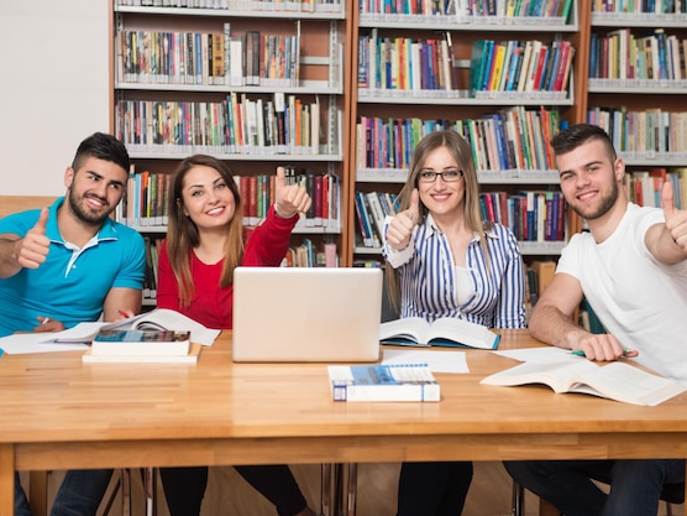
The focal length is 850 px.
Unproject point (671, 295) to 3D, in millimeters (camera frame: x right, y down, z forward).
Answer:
(820, 93, 2125)

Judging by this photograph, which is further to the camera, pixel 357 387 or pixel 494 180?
pixel 494 180

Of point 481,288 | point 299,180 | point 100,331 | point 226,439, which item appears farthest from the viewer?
point 299,180

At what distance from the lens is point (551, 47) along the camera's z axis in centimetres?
392

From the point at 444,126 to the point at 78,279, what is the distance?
2015 millimetres

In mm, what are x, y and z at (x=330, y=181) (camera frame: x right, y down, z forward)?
(-60, -352, 3917)

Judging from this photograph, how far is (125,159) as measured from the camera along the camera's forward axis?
262 centimetres

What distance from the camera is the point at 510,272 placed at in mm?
2553

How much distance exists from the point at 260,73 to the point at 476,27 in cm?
100

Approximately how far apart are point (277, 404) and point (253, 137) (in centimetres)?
245

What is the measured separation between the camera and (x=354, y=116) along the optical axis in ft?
12.5

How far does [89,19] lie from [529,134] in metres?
2.05

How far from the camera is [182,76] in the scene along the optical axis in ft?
12.4

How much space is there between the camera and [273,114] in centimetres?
384

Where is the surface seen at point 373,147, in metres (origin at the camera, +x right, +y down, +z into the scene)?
(0.14, -0.50, 3.88)

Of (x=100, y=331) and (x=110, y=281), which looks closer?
(x=100, y=331)

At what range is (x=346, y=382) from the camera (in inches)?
62.5

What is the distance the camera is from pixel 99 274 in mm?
2511

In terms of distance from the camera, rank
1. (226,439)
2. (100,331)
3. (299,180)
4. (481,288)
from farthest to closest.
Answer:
1. (299,180)
2. (481,288)
3. (100,331)
4. (226,439)

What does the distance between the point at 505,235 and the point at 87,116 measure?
6.90 ft

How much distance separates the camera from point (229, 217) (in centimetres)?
260

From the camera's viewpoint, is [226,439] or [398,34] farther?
[398,34]

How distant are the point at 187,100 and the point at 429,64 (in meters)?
1.14
